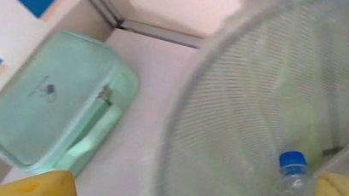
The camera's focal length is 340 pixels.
Projected onto the approach axis, the distance from the fingertips to the bin @ 200,120 comes to 13.6 centimeters.
I need to move sideways to line up with the bin @ 200,120, and the move is 0.5 centimeters to the right.
